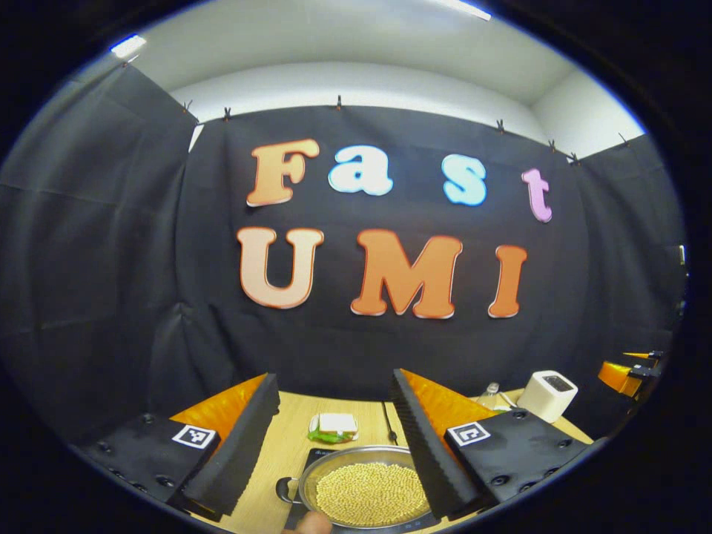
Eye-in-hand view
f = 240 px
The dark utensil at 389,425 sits 68 centimeters from the camera.
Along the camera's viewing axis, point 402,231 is 74 centimeters out.
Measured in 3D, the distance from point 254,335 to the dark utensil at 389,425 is 64 centimeters.
